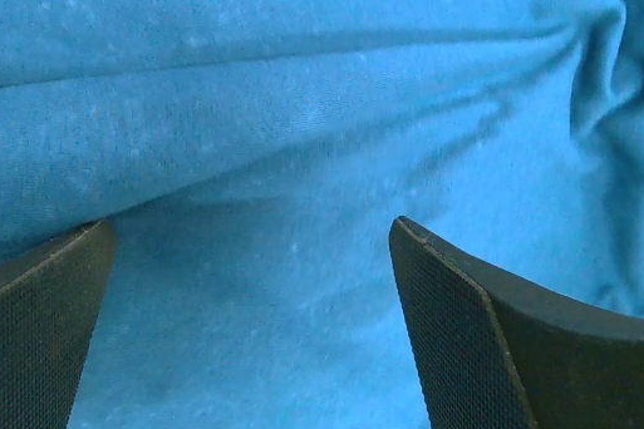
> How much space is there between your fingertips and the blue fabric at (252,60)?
Roughly 59 mm
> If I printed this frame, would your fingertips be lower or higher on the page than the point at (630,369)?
Higher
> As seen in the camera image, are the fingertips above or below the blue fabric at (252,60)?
Below
